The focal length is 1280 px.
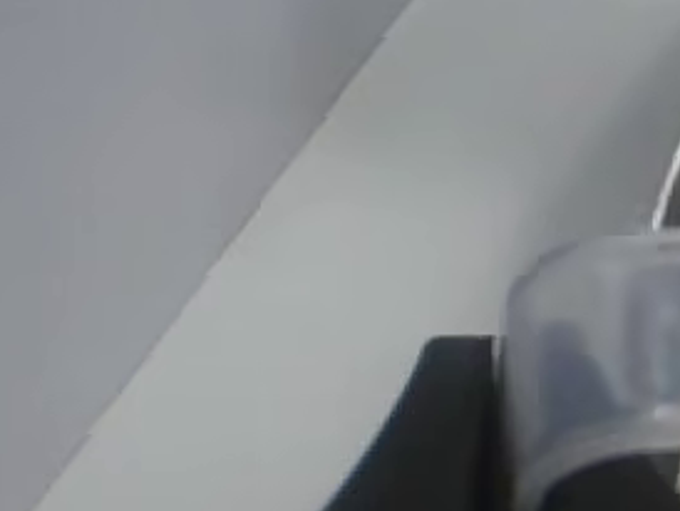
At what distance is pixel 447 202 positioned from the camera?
0.411m

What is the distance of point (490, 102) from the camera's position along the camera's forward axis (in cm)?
42.2

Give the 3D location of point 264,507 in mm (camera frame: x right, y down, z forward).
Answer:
(-21, 73, 394)

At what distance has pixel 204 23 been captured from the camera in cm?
40.7

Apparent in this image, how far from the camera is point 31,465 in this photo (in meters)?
0.438

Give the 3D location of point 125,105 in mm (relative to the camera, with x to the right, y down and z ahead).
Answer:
(-65, -46, 402)

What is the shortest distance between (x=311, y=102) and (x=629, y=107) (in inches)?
4.81

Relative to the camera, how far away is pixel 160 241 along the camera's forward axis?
43.6cm

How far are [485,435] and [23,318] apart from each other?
1.079ft

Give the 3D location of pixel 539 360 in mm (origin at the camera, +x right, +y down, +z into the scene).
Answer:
(17, 9, 111)

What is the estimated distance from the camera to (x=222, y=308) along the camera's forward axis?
17.63 inches

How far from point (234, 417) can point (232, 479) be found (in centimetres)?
2.1

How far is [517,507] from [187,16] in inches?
12.67

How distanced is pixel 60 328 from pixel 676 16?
0.713 ft

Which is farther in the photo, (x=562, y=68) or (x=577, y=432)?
(x=562, y=68)

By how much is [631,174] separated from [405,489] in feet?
0.965

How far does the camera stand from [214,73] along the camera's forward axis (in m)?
0.419

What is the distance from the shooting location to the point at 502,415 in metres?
0.103

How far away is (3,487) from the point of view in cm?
43.5

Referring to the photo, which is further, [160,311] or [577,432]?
[160,311]
